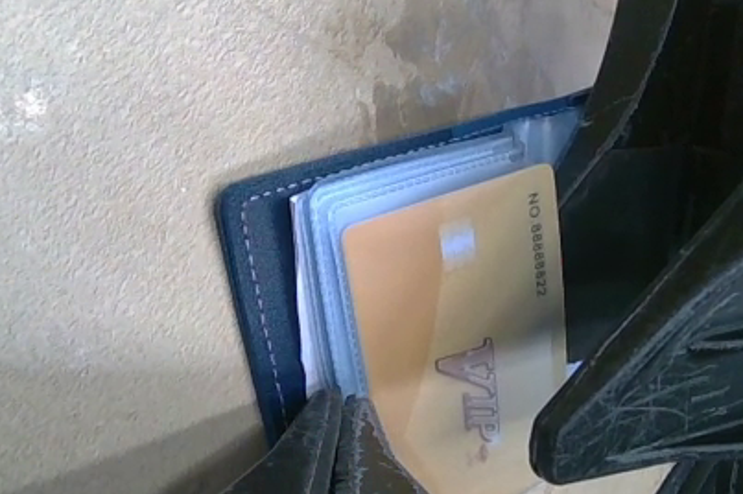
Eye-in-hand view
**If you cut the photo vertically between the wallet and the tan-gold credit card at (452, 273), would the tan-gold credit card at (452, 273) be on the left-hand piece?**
no

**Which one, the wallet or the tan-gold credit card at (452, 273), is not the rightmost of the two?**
the wallet

